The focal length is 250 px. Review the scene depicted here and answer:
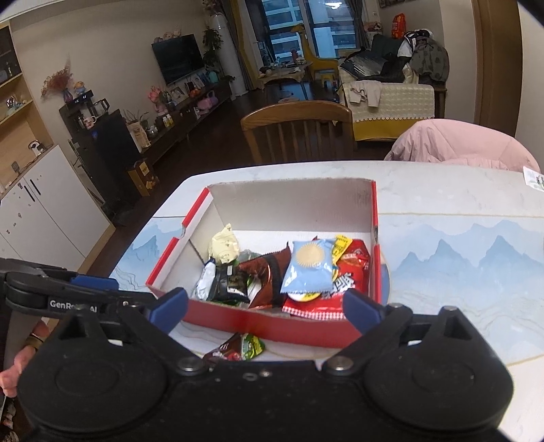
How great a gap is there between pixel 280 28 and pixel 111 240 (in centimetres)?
445.5

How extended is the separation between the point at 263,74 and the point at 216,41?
1.47m

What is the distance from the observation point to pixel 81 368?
0.142 ft

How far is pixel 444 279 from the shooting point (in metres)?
0.30

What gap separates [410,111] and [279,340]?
6.231 feet

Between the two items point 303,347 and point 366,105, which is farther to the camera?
point 366,105

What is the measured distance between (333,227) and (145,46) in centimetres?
357.5

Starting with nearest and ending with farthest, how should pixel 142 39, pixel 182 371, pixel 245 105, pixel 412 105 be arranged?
pixel 182 371 < pixel 412 105 < pixel 142 39 < pixel 245 105

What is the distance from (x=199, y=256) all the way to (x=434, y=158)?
0.70 meters

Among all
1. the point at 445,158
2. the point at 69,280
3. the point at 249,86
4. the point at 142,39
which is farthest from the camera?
the point at 249,86

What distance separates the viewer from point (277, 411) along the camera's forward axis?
0.04 meters

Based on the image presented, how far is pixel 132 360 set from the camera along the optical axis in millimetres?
52

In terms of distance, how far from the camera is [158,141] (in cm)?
252.7

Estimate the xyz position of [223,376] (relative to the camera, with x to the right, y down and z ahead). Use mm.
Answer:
(-10, 34, 52)

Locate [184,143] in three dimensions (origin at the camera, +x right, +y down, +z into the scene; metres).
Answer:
(-1.078, -1.150, 3.064)

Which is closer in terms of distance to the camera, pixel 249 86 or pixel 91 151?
pixel 91 151

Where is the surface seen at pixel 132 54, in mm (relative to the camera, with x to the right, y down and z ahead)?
(-1666, -2184, 2222)

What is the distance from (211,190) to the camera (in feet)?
1.42

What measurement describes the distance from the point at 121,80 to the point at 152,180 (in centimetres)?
137.0

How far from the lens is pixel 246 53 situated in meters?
3.88

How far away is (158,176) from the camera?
252.5 centimetres

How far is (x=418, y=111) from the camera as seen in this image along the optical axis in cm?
148.0

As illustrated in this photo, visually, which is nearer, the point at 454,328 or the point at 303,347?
the point at 454,328
